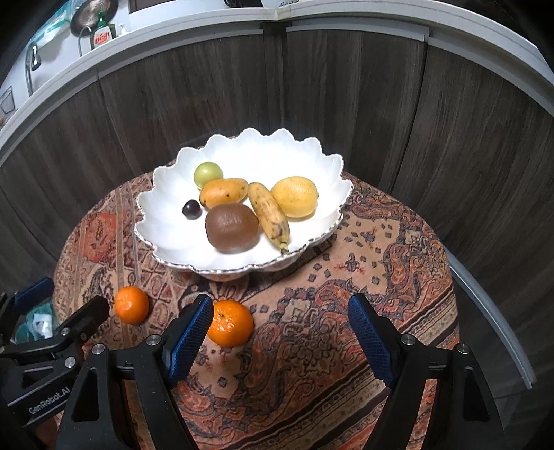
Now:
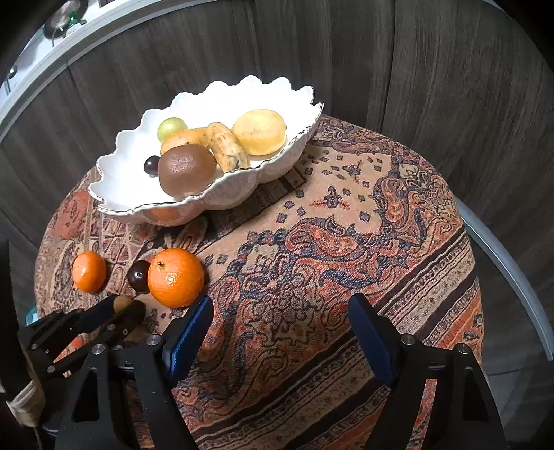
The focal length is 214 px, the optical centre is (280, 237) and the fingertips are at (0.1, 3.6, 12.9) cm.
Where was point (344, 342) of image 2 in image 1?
[355, 373]
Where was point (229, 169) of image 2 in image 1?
[273, 234]
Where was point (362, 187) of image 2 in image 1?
[375, 253]
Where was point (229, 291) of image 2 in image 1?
[271, 334]
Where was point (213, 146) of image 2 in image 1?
[257, 209]
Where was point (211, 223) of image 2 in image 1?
[253, 277]
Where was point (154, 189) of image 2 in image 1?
[198, 238]
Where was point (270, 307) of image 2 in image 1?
[303, 348]
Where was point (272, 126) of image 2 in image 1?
[308, 197]
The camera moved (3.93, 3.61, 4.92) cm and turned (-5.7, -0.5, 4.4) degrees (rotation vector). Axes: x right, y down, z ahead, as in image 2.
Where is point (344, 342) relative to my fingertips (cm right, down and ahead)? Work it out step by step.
Match in image 1: (355, 373)
Lens distortion: too large to triangulate
Estimated depth ≈ 12.8 cm
Right of the camera ≈ 4.3 cm
Down from the camera ≈ 7.1 cm
Offset = (right, down, depth) - fingertips = (4.3, 7.1, 12.8) - (0.1, 3.6, 12.9) = (4.2, 3.5, -0.1) cm
Between the fingers? no
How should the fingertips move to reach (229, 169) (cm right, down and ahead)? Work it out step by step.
Match in image 1: (273, 234)
Lens distortion: too large to triangulate
Estimated depth ≈ 18.4 cm
Right of the camera ≈ -4.7 cm
Down from the camera ≈ -6.2 cm
Offset = (right, down, depth) - fingertips = (-4.7, -6.2, 18.4) - (0.1, 3.6, 12.9) = (-4.8, -9.8, 5.5) cm
Between the fingers? no
